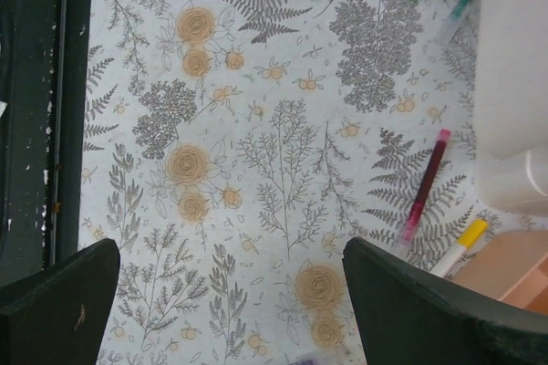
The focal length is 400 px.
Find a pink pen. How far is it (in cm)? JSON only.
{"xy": [412, 222], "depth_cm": 35.9}
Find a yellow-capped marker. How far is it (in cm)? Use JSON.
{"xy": [480, 225], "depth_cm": 35.4}
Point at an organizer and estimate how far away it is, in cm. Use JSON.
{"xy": [528, 257], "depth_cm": 28.8}
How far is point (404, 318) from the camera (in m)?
0.098
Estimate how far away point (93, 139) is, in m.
0.401
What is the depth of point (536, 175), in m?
0.288
